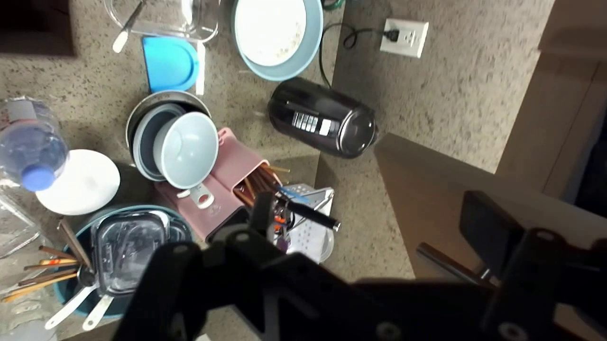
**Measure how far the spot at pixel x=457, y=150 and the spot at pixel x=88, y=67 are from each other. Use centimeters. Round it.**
72 cm

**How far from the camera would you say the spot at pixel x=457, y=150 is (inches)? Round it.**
29 in

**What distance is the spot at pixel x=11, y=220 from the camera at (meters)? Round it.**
0.62 m

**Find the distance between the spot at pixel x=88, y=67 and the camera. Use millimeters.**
609 mm

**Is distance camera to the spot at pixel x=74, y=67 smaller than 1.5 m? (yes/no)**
yes

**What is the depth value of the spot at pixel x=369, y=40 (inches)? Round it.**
34 in

